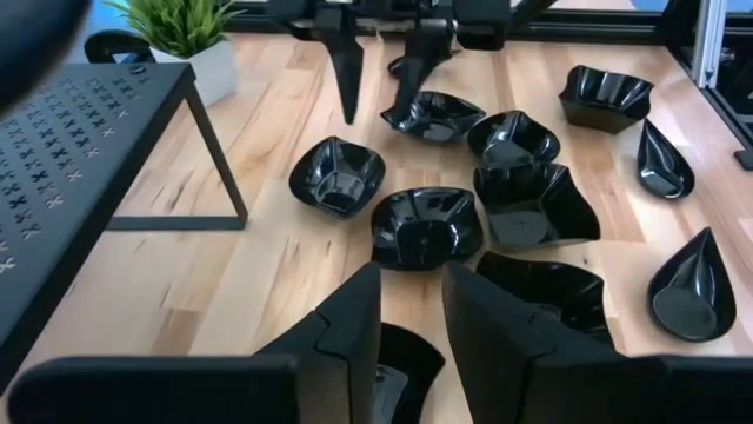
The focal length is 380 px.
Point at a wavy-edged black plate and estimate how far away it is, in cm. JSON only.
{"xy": [539, 212], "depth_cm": 34.2}
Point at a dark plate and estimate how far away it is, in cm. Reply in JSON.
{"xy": [427, 231], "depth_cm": 31.5}
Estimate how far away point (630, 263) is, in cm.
31.2
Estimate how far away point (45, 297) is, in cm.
13.6
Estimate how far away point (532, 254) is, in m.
0.319
